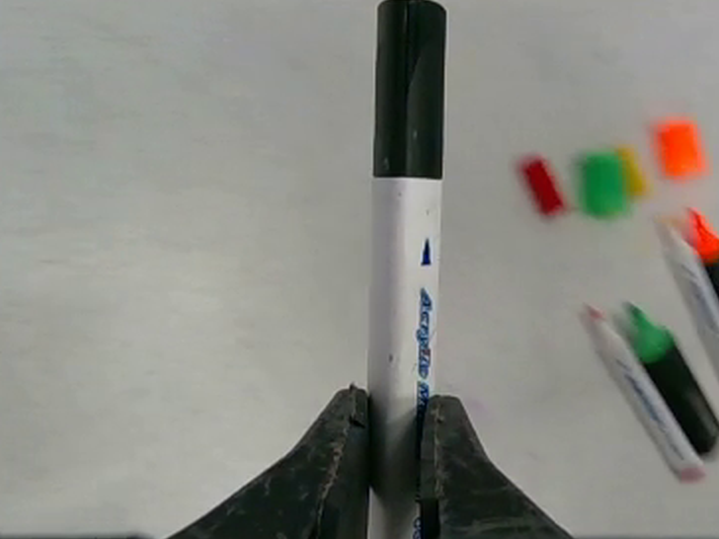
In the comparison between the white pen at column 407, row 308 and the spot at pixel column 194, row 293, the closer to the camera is the white pen at column 407, row 308.
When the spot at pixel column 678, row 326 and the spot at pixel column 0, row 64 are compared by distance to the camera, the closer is the spot at pixel column 0, row 64.
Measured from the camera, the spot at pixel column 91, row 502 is 25.0 cm away.
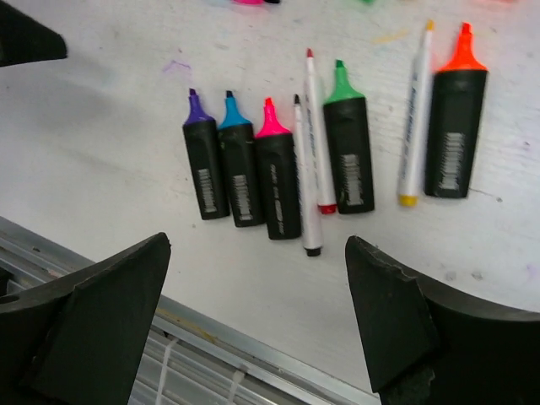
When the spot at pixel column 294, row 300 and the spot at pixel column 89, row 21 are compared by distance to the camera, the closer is the spot at pixel column 294, row 300.
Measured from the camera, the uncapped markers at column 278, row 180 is 22.7 cm away.
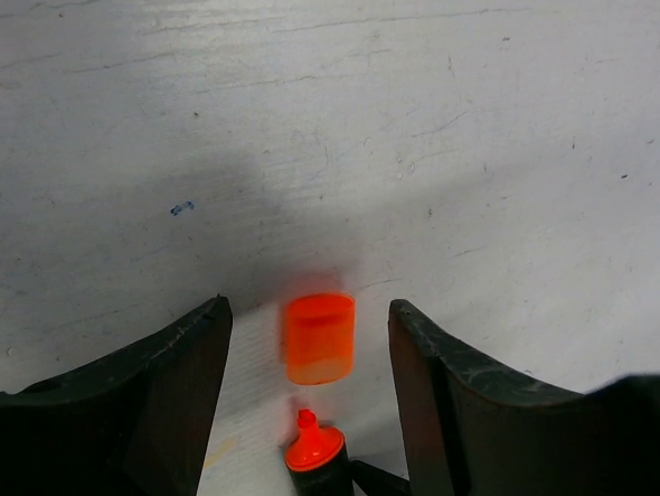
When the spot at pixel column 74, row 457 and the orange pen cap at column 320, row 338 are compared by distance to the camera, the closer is the spot at pixel column 74, row 457.
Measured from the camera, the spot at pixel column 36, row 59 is 10.2 cm away.
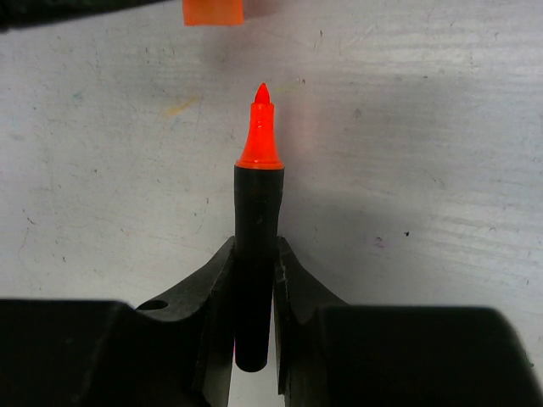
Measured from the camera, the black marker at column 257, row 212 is 11.4 cm away.
